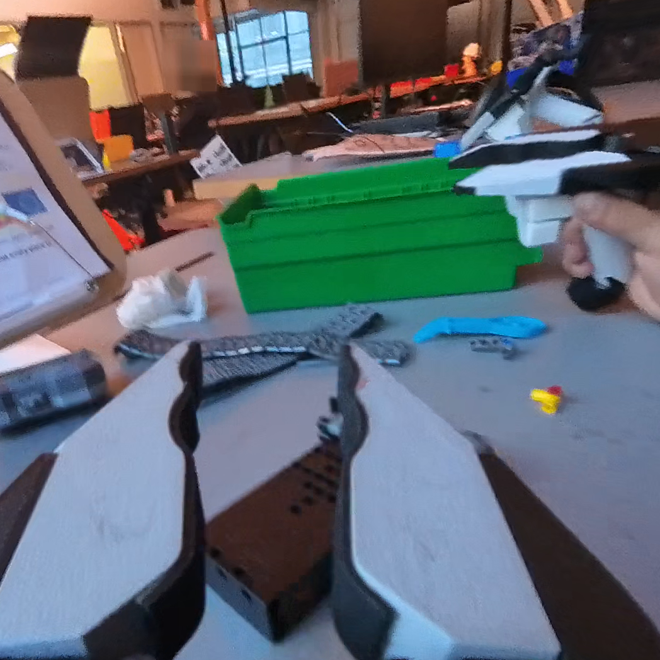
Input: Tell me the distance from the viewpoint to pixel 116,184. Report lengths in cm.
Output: 219.3
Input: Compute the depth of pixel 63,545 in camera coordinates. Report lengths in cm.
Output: 6.7
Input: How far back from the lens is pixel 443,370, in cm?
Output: 38.3
